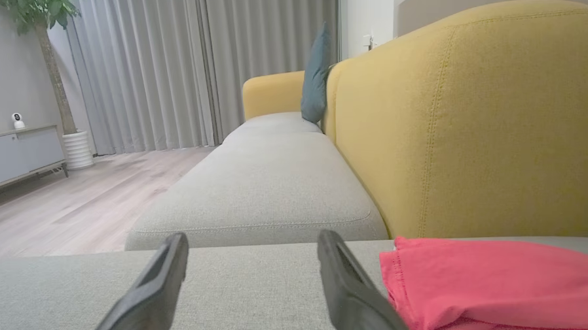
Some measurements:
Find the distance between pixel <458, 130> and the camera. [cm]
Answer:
Approximately 53.0 centimeters.
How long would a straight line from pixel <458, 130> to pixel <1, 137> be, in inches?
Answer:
Approximately 112.5 inches.
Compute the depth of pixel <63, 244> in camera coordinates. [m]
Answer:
Approximately 1.352 meters.
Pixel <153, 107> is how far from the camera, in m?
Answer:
Approximately 3.775 meters.
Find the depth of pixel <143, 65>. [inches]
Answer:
Approximately 144.9 inches.
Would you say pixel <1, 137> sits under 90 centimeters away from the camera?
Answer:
No.
